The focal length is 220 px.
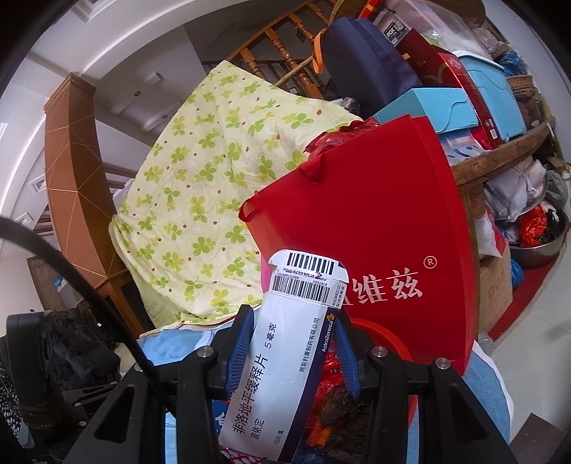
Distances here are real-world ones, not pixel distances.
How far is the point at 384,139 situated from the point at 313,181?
0.257 feet

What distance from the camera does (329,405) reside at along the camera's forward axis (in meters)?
0.181

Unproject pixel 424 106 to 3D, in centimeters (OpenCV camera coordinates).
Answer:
(27.5, -29.4, 30.8)

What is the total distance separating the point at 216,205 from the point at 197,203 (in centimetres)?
10.9

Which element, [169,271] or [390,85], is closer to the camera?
[390,85]

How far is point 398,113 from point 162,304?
53.90 inches

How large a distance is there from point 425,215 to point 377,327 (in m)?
0.132

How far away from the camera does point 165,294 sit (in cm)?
95.6

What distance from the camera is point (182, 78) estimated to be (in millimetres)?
1942

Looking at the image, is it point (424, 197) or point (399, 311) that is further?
point (399, 311)

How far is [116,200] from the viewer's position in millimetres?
3285

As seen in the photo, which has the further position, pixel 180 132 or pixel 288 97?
pixel 180 132

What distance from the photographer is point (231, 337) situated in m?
0.089

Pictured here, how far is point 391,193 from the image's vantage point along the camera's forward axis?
16.8cm

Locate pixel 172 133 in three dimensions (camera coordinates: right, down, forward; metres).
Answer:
(-0.689, -0.699, 1.022)

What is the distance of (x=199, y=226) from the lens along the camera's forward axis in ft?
3.514

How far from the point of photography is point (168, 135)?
1023 mm

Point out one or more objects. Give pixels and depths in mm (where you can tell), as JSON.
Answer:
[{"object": "basket", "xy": [385, 343]}, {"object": "white medicine box", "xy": [286, 357], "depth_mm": 95}]
